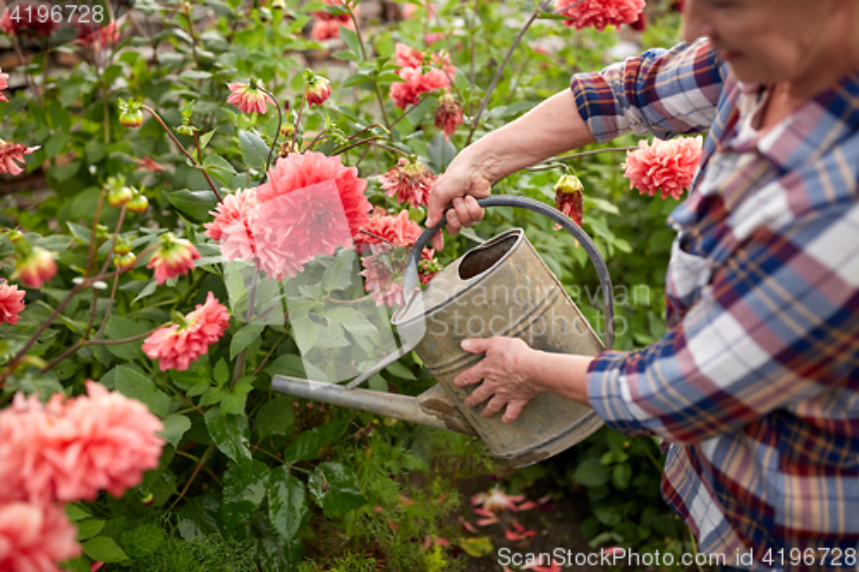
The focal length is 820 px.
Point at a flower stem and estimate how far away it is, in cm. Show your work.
Position in the image: (184, 150)
Opposite edges: (145, 105), (222, 201)
Size in the image = √((222 - 145)² + (201 - 105)²) = 123 px
Physical size ≈ 20.4 cm
Depth = focal length · physical size / size in the image = 820 · 20.4 / 123 = 136.0 cm
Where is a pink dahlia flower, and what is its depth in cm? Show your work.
Position in the image: (311, 176)
Opposite edges: (268, 172), (371, 206)
Size in the image = √((371 - 268)² + (206 - 172)²) = 108 px
Physical size ≈ 16.2 cm
Depth = focal length · physical size / size in the image = 820 · 16.2 / 108 = 123.0 cm
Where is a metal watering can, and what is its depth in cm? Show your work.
Position in the image: (475, 313)
Opposite edges: (282, 392), (605, 272)
Size in the image = √((605 - 282)² + (392 - 272)²) = 345 px
Physical size ≈ 52.2 cm
Depth = focal length · physical size / size in the image = 820 · 52.2 / 345 = 124.1 cm
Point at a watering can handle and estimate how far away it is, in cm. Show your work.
Position in the image: (542, 212)
Opposite edges: (423, 232), (607, 268)
Size in the image = √((607 - 423)² + (268 - 232)²) = 187 px
Physical size ≈ 29.2 cm
Depth = focal length · physical size / size in the image = 820 · 29.2 / 187 = 128.0 cm
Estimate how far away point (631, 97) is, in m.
1.34
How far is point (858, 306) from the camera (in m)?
0.93
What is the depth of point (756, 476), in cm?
109.5
